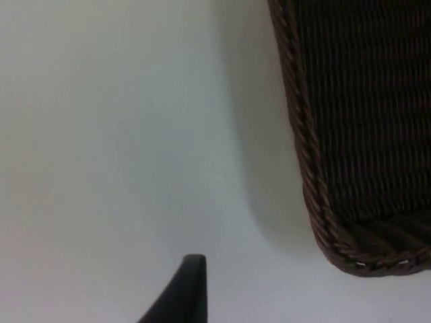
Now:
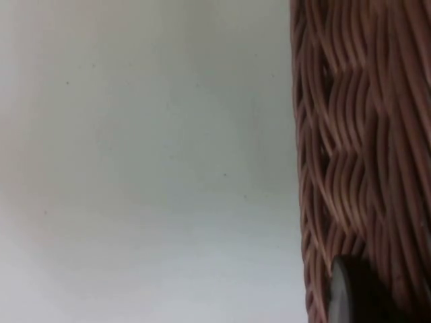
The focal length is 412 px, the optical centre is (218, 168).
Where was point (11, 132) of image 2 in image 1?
[219, 131]
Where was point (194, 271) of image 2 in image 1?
hidden
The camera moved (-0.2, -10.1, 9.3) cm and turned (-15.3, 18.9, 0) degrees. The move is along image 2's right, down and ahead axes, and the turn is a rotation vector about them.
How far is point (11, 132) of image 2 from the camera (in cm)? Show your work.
In image 1: (219, 131)
Lens distortion: small
With the camera's turn undone = (219, 131) rotated by (15.3, -18.9, 0) degrees = (73, 8)
Disparity in y = 8 - 132 = -124 px
Pixels from centre = 8 - 168 = -160 px
Depth = (focal length * move down - pixels from centre * move ahead) / disparity = (412 * (-10.1) - (-160) * 9.3) / (-124) = (-4161.2 - (-1488)) / (-124) = -2673.2 / (-124) = 21.6 cm
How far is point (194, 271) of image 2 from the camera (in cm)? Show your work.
In image 1: hidden, so can't triangulate
Depth ≈ 26.7 cm
